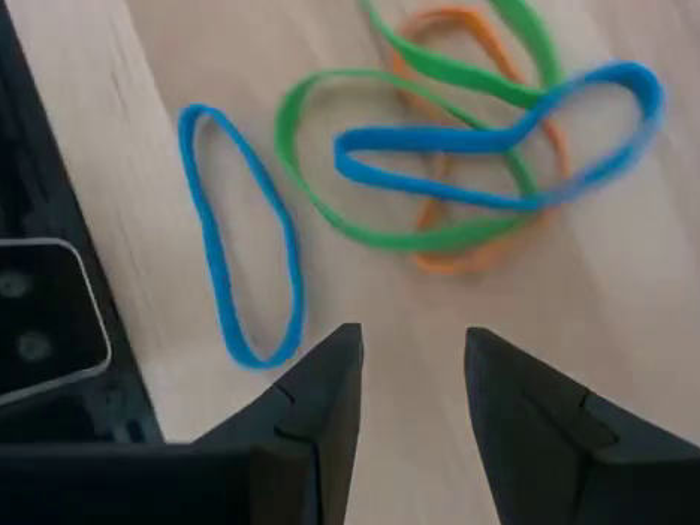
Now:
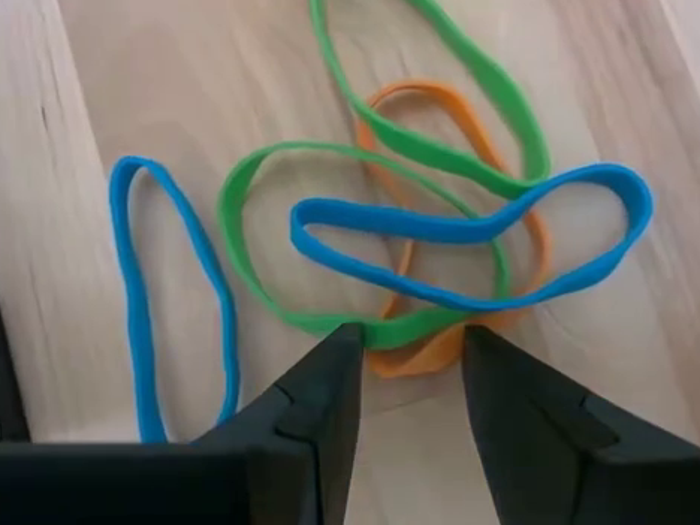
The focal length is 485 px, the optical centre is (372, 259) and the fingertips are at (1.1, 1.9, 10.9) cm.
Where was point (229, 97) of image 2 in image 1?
[275, 43]
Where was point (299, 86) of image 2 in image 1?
[336, 23]
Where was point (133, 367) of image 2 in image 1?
[215, 287]
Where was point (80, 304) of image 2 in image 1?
[162, 240]
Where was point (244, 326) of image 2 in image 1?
[305, 243]
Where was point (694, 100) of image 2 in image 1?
out of view
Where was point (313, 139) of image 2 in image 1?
[348, 67]
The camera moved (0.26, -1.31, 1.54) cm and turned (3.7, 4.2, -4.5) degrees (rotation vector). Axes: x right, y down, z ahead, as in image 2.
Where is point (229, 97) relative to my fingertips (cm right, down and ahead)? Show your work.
Same point in image 1: (275, 43)
Lens distortion: small
Corrected for the turn = (275, 43) rotated by (-3.7, -4.2, 4.5) degrees = (257, 68)
Disparity in y = 68 - 97 = -29 px
Pixels from centre = 68 - 259 = -191 px
Depth = (focal length × move down - pixels from centre × move ahead) / disparity = (485 × (-1.31) - (-191) × 1.54) / (-29) = (-635.35 - (-294.14)) / (-29) = -341.21 / (-29) = 11.8 cm
Right of the camera = (x - centre x) × depth / focal length = (229 - 372) × 11.8 / 485 = -3.5 cm
Down from the camera = (y - centre y) × depth / focal length = (97 - 259) × 11.8 / 485 = -3.9 cm
Offset = (right, down, depth) - fingertips = (-3.5, -3.9, 11.8) - (1.1, 1.9, 10.9) = (-4.6, -5.8, 0.9) cm
Between the fingers? no
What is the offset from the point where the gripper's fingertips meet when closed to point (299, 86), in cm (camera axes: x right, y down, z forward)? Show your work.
Same point in image 1: (336, 23)
Lens distortion: small
Corrected for the turn = (336, 23) rotated by (-3.7, -4.2, 4.5) degrees = (319, 56)
Disparity in y = 56 - 86 = -30 px
Pixels from centre = 56 - 259 = -203 px
Depth = (focal length × move down - pixels from centre × move ahead) / disparity = (485 × (-1.31) - (-203) × 1.54) / (-30) = (-635.35 - (-312.62)) / (-30) = -322.73 / (-30) = 10.8 cm
Right of the camera = (x - centre x) × depth / focal length = (299 - 372) × 10.8 / 485 = -1.6 cm
Down from the camera = (y - centre y) × depth / focal length = (86 - 259) × 10.8 / 485 = -3.9 cm
Offset = (right, down, depth) - fingertips = (-1.6, -3.9, 10.8) - (1.1, 1.9, 10.9) = (-2.7, -5.8, -0.1) cm
Between the fingers? no
